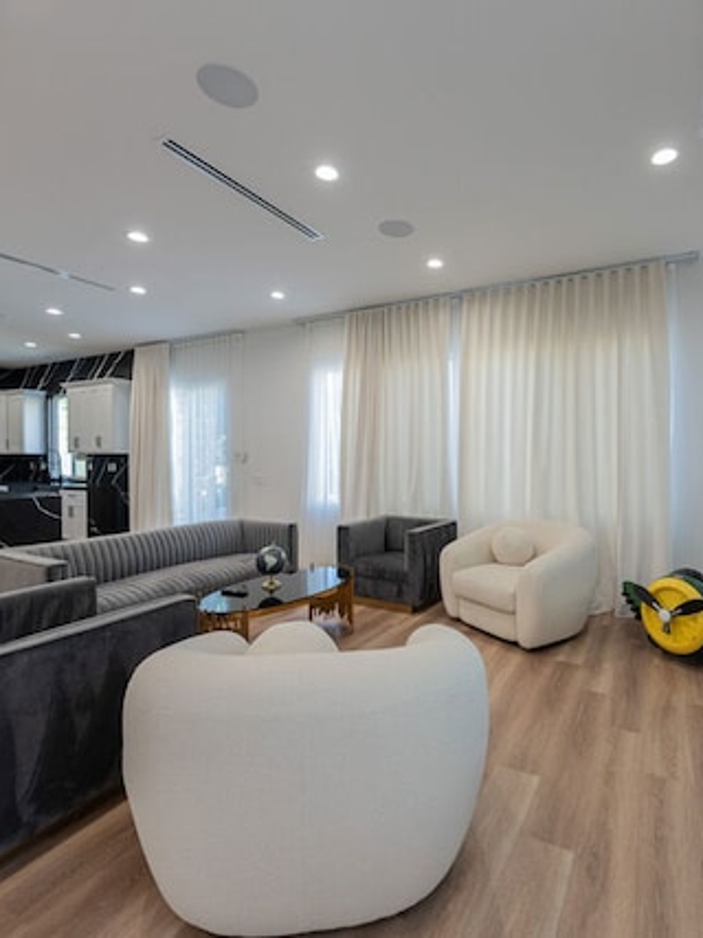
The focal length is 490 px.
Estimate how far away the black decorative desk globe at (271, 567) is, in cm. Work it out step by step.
Edges: (276, 543), (262, 588)
Actual span ≈ 32.0 cm
Span in pixels = √((276 − 262)² + (588 − 543)²) = 47 px
Distance from the camera = focal length × actual span / span in pixels = 490 × 32.0 / 47 = 333.6 cm
